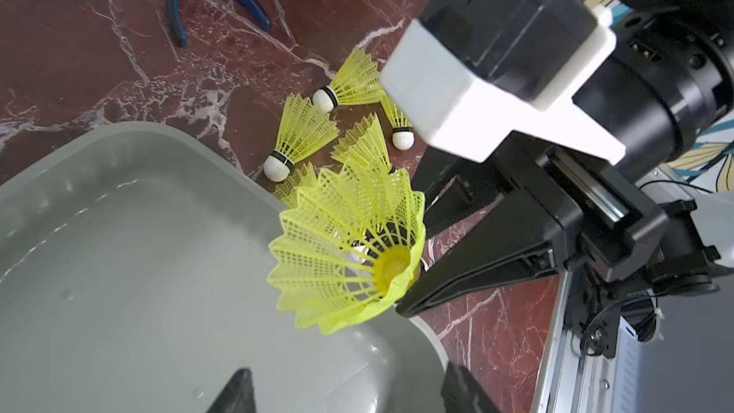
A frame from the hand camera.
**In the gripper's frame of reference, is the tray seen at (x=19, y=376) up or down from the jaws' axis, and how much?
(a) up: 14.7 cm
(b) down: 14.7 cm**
b

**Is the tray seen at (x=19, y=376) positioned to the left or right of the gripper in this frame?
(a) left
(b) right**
a

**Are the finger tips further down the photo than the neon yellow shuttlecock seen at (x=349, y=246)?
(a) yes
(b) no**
a

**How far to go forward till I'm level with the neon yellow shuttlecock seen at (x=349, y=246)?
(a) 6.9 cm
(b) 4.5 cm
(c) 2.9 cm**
a

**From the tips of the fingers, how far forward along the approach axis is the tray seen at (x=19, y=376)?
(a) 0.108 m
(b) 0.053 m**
a

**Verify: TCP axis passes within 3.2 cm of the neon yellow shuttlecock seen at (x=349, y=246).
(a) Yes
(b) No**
a

